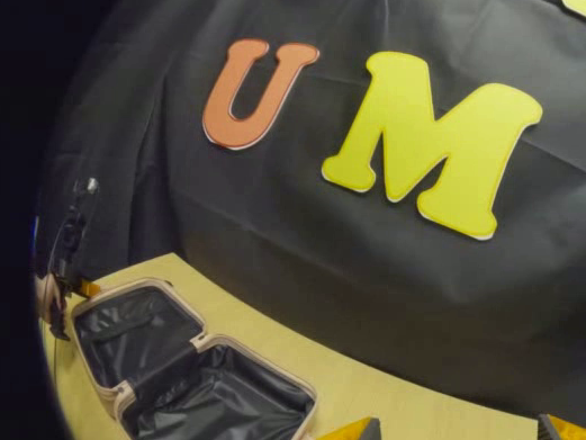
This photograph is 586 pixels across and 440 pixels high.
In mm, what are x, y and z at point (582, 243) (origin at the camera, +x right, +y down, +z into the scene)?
(502, 27, 508)

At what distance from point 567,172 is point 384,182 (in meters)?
0.351

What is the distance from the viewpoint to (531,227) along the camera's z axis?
562 millimetres

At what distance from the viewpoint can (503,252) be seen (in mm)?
588

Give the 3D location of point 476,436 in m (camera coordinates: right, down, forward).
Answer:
(0.314, 0.461, 0.520)

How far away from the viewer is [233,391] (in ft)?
1.852

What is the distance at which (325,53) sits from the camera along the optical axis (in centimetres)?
76.0

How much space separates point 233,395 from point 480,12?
956 mm

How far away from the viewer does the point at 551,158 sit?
0.544m

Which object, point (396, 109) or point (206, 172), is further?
point (206, 172)

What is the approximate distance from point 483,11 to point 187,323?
933 mm

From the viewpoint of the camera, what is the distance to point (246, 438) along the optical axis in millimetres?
456

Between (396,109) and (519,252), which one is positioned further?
(396,109)

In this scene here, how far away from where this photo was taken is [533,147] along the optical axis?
0.562 meters

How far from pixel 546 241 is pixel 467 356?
315mm

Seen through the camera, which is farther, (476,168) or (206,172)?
(206,172)

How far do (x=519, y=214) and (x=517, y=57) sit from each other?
0.372 meters

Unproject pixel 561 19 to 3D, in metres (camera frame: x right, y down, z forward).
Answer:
(0.471, -0.532, 0.534)

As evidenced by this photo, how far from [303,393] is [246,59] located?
0.843 m

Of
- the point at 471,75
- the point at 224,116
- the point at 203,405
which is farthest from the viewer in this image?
the point at 224,116

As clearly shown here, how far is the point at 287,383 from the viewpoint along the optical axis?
21.63 inches

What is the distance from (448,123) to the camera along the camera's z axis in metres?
0.646

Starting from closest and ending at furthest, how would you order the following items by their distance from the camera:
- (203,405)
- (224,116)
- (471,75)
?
1. (203,405)
2. (471,75)
3. (224,116)
